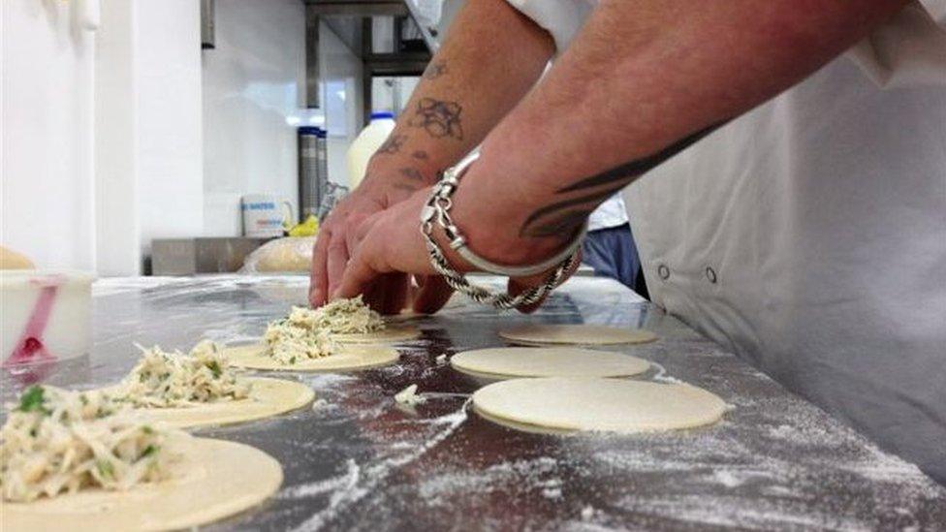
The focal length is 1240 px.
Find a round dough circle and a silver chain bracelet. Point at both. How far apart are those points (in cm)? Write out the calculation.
Round dough circle: at (599, 404), depth ~ 60.4 cm
Silver chain bracelet: at (459, 245), depth ~ 70.2 cm
Difference across the image ~ 10.5 cm
Depth difference = 70.2 - 60.4 = 9.8 cm
Total distance = sqrt(difference across the image**2 + depth difference**2) = sqrt(10.5**2 + 9.8**2) = 14.4 cm
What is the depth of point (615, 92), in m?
0.576
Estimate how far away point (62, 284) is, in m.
0.721
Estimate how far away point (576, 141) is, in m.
0.603
